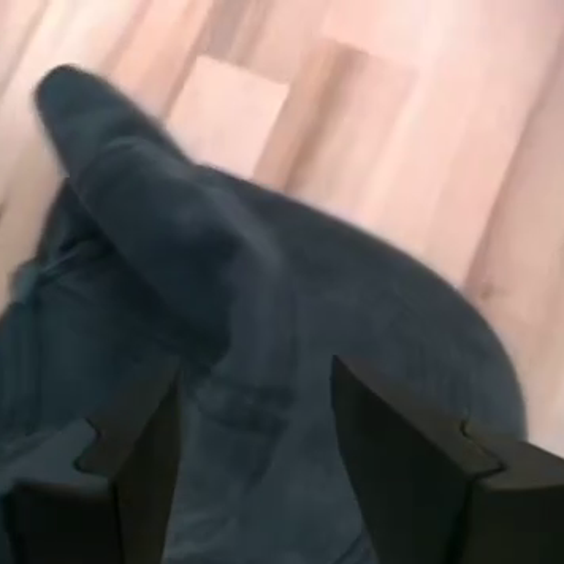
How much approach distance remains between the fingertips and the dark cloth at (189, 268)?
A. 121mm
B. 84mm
B. 84mm
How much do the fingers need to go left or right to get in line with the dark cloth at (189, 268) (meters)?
left: 0.019m
